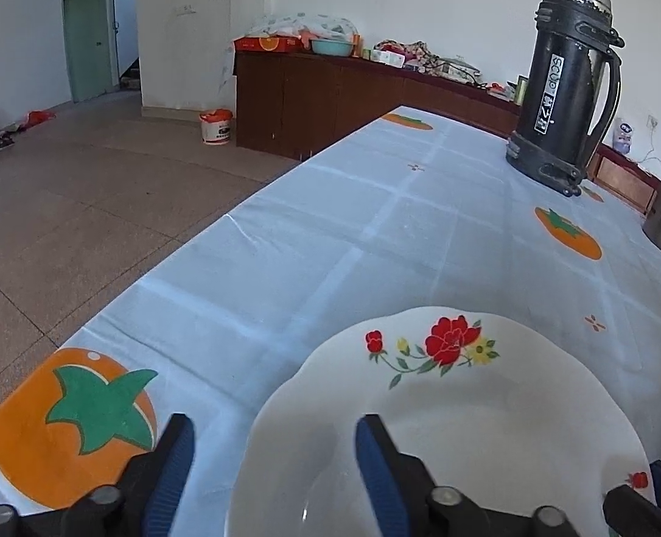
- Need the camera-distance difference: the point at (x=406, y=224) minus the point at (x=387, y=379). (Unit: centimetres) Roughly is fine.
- It's 14 cm farther away.
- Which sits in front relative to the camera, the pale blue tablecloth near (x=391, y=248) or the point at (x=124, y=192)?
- The pale blue tablecloth near (x=391, y=248) is closer.
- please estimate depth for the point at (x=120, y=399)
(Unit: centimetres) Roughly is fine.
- Somewhere near 13 cm.
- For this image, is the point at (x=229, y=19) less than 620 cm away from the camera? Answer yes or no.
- yes
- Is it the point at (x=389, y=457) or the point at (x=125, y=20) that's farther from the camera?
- The point at (x=125, y=20).
